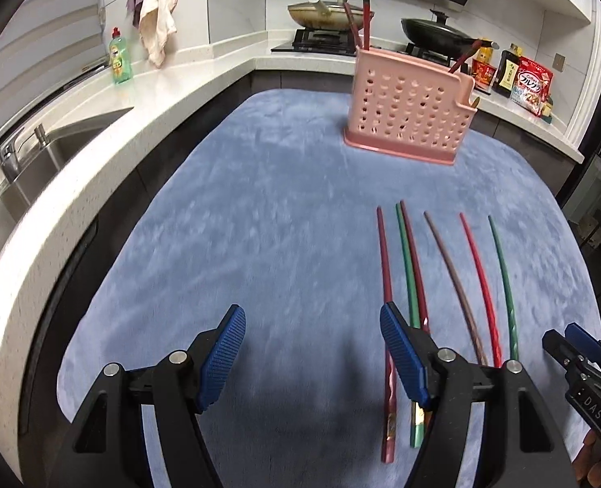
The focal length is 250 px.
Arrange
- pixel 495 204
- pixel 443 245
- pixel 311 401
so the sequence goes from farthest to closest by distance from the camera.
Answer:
pixel 495 204, pixel 443 245, pixel 311 401

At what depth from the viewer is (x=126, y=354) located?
6.09 inches

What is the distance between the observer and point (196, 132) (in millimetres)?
417

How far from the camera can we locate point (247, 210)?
0.825 feet

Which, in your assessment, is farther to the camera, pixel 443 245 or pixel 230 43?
pixel 230 43

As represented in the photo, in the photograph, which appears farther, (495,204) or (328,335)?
(495,204)

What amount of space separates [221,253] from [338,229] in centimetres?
11.2

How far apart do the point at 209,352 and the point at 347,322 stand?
0.417ft

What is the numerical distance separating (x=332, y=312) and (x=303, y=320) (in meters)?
0.023

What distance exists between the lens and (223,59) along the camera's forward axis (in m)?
0.557

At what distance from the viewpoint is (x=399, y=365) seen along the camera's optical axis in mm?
86

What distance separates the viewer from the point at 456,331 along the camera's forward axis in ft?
0.576

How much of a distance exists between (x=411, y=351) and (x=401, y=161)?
313mm

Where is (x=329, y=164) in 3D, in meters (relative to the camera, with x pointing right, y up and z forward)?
(0.036, 0.101, 0.306)

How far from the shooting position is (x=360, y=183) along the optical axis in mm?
285

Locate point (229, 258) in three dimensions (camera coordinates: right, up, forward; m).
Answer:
(-0.063, -0.013, 0.215)

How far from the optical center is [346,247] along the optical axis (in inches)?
8.90

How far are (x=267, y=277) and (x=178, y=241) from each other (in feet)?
0.324

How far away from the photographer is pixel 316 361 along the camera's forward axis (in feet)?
0.540

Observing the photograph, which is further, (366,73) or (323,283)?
(366,73)

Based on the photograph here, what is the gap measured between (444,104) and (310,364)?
0.342 meters

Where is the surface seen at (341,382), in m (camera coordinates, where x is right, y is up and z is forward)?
(0.028, -0.098, 0.155)

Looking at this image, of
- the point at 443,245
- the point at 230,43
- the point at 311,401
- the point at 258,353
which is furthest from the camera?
the point at 230,43
